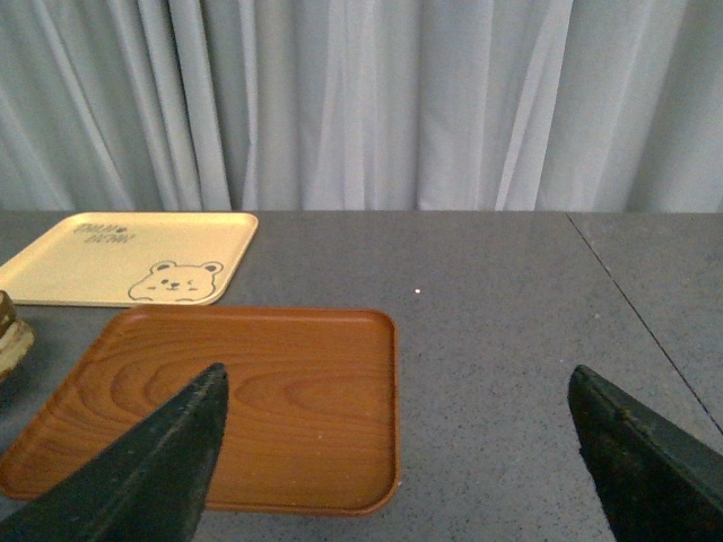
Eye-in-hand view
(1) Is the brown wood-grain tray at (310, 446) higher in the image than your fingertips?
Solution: No
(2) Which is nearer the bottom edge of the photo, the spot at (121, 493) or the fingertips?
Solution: The spot at (121, 493)
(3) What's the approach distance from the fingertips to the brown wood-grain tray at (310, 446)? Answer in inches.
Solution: Roughly 6.6 in
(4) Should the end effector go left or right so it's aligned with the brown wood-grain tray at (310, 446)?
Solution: Left
